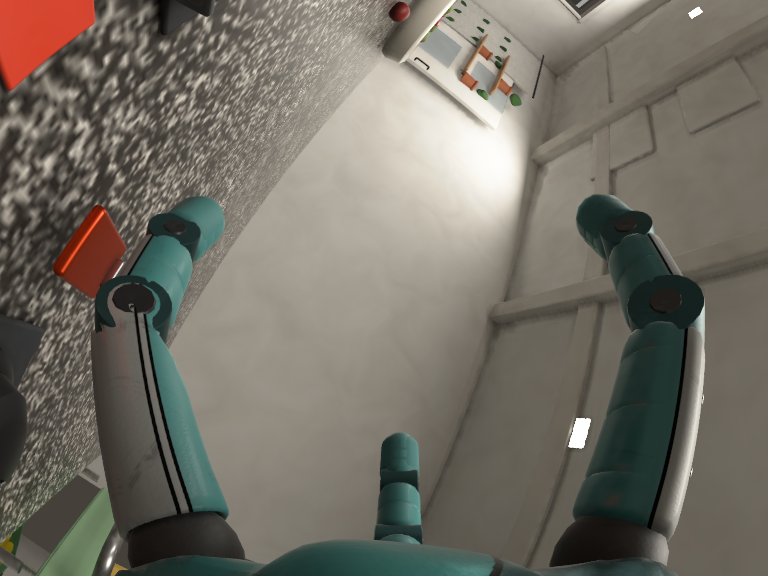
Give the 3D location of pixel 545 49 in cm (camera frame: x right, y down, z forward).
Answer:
(257.1, -379.6, 477.7)

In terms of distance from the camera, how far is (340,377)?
2538 millimetres

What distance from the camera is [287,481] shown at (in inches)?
87.02

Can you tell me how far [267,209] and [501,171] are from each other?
252.2 centimetres

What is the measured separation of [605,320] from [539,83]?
4250 mm

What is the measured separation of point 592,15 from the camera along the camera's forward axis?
12.779 feet

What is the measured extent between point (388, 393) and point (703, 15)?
527.3cm

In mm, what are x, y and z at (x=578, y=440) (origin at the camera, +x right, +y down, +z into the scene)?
(1136, 890, 1874)

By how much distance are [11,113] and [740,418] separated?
7.021 feet

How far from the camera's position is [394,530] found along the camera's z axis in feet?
0.405

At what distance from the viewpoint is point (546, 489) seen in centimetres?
181.5

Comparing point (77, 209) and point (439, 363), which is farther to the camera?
point (439, 363)

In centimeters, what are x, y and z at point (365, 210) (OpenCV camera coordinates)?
(-14.5, -60.6, 290.2)

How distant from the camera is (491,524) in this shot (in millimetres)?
2018

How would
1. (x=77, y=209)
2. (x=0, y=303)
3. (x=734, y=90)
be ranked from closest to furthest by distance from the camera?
1. (x=0, y=303)
2. (x=77, y=209)
3. (x=734, y=90)

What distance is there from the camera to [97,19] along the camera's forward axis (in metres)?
0.086

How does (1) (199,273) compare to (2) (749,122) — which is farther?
(2) (749,122)

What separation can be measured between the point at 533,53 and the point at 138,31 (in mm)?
6572

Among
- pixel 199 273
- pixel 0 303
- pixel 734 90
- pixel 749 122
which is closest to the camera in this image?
pixel 0 303

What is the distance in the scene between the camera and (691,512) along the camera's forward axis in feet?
3.498

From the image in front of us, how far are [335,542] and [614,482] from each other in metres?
0.043

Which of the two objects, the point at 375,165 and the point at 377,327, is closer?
the point at 377,327

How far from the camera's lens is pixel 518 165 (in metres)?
3.951
